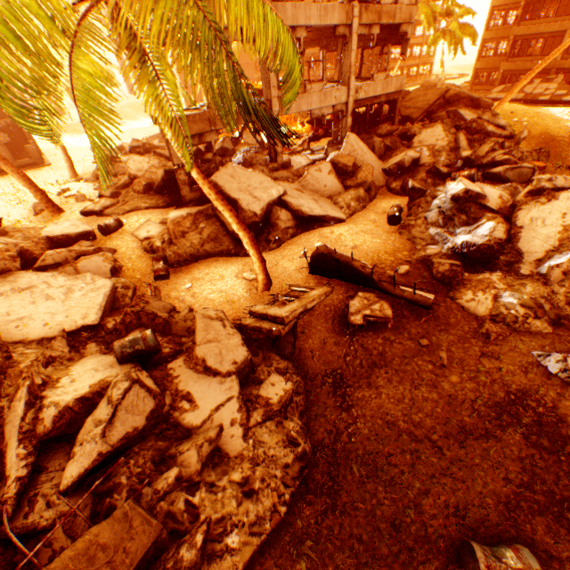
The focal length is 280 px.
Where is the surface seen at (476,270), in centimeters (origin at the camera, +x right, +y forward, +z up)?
(591, 877, 45)

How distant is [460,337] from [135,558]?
752 centimetres

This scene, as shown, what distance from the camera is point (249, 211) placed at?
33.1 ft

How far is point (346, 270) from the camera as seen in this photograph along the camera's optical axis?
8.20 metres

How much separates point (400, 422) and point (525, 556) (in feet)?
7.50

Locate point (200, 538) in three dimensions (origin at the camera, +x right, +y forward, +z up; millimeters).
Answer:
(-1234, 4180, -3716)

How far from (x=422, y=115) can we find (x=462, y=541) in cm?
2236

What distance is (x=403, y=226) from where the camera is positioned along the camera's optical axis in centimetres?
1086

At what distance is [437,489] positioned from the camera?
491 cm

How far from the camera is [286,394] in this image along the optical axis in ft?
20.0

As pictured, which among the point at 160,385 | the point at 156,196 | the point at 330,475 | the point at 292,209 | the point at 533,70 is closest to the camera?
the point at 330,475

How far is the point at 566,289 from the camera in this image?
710 centimetres

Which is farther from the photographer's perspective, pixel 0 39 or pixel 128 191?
pixel 128 191

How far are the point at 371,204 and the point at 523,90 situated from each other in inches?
1241

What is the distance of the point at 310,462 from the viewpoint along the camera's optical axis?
5.50 m

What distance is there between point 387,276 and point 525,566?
6.30 metres

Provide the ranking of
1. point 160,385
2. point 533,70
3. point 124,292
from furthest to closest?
point 533,70 → point 124,292 → point 160,385

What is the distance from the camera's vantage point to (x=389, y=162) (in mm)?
14469

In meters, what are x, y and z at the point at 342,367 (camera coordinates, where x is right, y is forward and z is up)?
(1.40, 6.93, -2.00)

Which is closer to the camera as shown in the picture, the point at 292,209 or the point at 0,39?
the point at 0,39

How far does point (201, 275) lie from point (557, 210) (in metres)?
11.3

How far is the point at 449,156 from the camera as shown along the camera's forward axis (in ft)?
45.8

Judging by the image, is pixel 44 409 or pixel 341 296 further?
pixel 341 296
